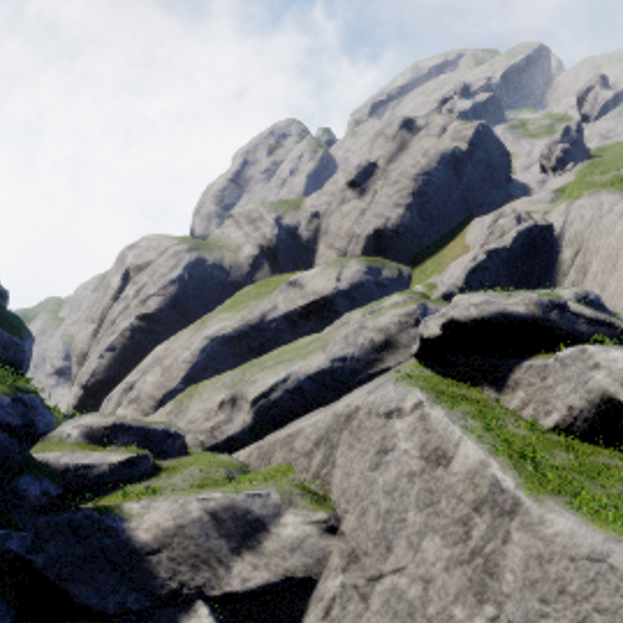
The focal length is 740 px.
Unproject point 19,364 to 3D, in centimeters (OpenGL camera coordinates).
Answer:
(-1498, -260, -4105)

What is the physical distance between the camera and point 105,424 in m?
37.0

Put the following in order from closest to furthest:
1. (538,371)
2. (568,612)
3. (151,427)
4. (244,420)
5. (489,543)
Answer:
(568,612)
(489,543)
(538,371)
(151,427)
(244,420)

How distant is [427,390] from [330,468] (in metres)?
5.93

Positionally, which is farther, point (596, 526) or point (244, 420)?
point (244, 420)

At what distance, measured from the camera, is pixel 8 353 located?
3958 centimetres

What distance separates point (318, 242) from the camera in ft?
249

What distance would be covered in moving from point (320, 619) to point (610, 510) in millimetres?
13091

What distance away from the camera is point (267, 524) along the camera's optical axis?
31.5m

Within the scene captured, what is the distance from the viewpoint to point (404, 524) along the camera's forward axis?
90.7ft

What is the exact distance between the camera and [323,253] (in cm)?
7481

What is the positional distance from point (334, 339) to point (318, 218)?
32371mm

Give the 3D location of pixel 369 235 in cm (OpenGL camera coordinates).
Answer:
(605, 764, -7205)

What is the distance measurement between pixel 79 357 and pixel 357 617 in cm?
5123

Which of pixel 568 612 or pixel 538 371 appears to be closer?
pixel 568 612

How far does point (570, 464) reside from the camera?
2641cm

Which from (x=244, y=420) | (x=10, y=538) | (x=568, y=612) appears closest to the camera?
(x=568, y=612)

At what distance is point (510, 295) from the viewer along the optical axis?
31540 mm

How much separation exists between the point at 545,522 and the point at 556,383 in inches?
338

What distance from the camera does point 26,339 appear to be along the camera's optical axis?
1604 inches

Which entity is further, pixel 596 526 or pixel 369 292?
pixel 369 292

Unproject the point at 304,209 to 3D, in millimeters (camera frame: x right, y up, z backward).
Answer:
(-302, 10781, -76909)

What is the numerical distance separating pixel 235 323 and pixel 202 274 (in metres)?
9.10
